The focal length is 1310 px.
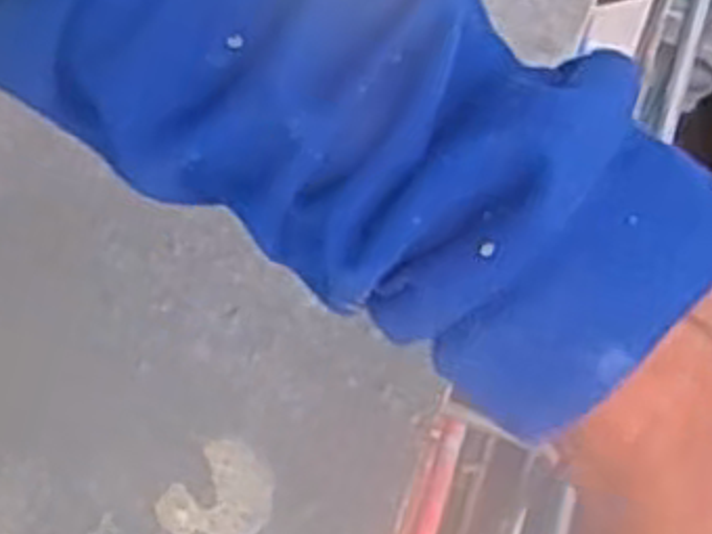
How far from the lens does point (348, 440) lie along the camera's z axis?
1.688 feet

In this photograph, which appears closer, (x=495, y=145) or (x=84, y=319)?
(x=495, y=145)

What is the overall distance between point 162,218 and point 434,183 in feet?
1.016

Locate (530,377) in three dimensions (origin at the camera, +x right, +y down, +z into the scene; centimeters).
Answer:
(3.5, 2.2, 27.6)

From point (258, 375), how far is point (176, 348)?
34 millimetres

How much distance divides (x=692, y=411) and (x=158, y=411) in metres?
0.277

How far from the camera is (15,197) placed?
549mm

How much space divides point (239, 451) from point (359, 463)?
0.045 metres

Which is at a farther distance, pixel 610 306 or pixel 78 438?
pixel 78 438

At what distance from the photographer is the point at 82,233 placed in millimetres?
545

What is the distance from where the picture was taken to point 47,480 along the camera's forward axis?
49.0cm

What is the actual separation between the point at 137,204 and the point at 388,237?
1.022ft

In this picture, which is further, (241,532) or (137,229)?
(137,229)

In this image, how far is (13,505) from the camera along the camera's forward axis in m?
0.484

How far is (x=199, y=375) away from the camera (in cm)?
52.1

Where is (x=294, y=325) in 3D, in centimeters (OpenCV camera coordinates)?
(-2.5, 2.4, 53.7)

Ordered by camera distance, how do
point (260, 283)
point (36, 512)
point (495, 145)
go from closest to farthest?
point (495, 145) < point (36, 512) < point (260, 283)

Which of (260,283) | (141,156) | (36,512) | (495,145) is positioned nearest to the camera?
(495,145)

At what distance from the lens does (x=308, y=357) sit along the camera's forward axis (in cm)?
53.1

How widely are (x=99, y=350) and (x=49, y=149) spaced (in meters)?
0.097

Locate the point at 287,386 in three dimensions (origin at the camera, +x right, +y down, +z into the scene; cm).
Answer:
(-2.7, 4.7, 52.3)

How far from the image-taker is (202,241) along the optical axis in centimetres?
54.9

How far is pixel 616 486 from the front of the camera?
0.280 metres
